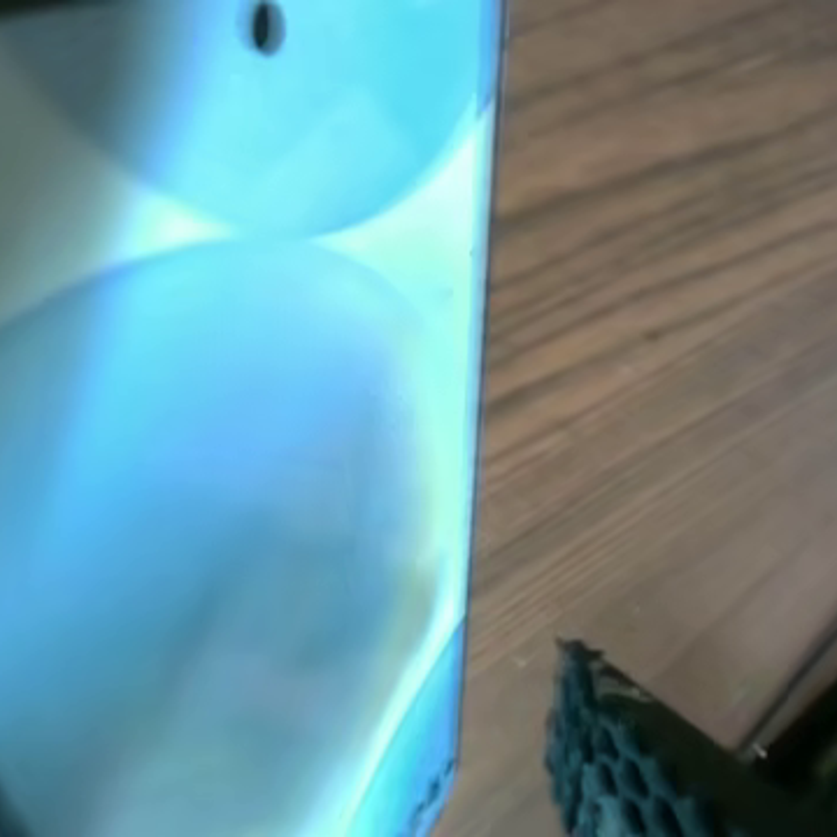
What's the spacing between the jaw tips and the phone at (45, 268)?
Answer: I'd put it at 6.1 cm.
